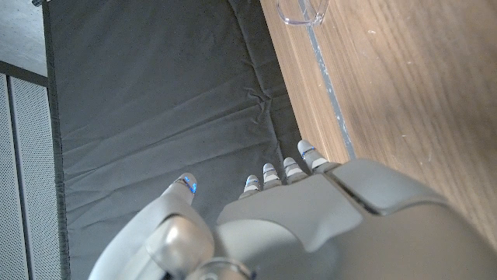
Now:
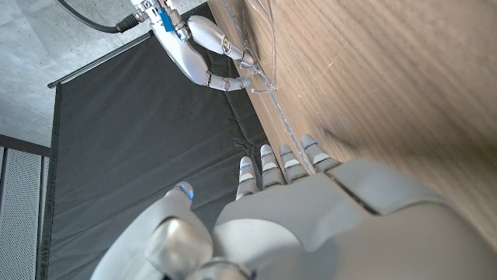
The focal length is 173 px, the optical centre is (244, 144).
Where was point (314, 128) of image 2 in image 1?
[385, 89]
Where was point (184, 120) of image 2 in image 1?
[191, 60]
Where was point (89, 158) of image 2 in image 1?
[90, 95]
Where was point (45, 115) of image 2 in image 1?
[39, 41]
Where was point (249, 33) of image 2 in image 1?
out of view
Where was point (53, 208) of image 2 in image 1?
[61, 145]
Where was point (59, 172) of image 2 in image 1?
[61, 108]
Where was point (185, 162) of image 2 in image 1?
[193, 110]
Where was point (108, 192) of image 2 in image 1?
[113, 134]
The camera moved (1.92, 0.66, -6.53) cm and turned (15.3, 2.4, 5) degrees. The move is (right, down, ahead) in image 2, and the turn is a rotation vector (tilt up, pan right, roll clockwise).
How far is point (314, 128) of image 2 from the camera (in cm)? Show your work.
Same point in image 1: (385, 89)
Lens distortion: small
With the camera's turn undone = (385, 89) rotated by (-15.3, -2.4, -5) degrees = (363, 127)
Disparity in x = 363 - 314 = 49 px
Pixels from centre = 363 - 244 = 119 px
Depth = (focal length * move right - pixels from centre * move ahead) / disparity = (173 * 1.92 - 119 * (-6.53)) / 49 = (332.16 - (-777.07)) / 49 = 1109.23 / 49 = 22.6 cm
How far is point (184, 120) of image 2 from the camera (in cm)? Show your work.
Same point in image 1: (191, 60)
Lens distortion: small, but non-square pixels can throw off triangulation
Depth ≈ 69.1 cm
